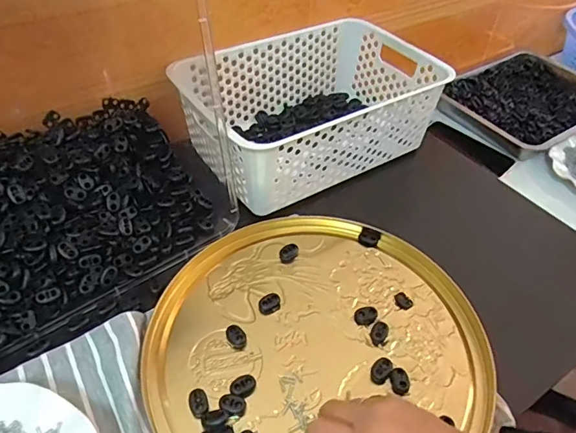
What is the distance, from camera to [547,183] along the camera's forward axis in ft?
2.54

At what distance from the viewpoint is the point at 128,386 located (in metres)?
0.39

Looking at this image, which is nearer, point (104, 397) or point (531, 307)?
point (104, 397)

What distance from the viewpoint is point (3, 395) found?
36.9 cm

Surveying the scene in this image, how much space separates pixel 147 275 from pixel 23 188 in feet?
0.47

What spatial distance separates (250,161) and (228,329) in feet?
0.55

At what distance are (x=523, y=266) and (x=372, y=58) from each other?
354 mm

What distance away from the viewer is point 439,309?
460 millimetres

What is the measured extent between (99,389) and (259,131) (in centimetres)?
39.9

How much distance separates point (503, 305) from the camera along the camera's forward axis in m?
0.63

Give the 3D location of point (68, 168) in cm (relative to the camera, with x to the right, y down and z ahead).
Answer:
(-22.2, -4.9, 48.2)

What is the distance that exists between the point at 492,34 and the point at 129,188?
2.869ft

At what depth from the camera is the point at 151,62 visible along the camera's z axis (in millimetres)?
563

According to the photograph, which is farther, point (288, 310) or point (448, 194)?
point (448, 194)

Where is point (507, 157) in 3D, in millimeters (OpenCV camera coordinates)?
(381, -103, 824)

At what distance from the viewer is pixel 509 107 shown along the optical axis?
0.89 metres

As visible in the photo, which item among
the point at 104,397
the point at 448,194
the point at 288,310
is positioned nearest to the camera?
the point at 104,397

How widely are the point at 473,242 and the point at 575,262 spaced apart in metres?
0.13

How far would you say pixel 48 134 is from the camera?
1.615ft

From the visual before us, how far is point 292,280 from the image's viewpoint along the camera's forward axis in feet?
1.56

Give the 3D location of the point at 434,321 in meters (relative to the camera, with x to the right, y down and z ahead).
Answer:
(0.139, 0.099, 0.450)

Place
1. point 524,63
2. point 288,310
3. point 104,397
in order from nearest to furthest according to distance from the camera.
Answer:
1. point 104,397
2. point 288,310
3. point 524,63

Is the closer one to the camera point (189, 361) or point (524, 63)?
point (189, 361)
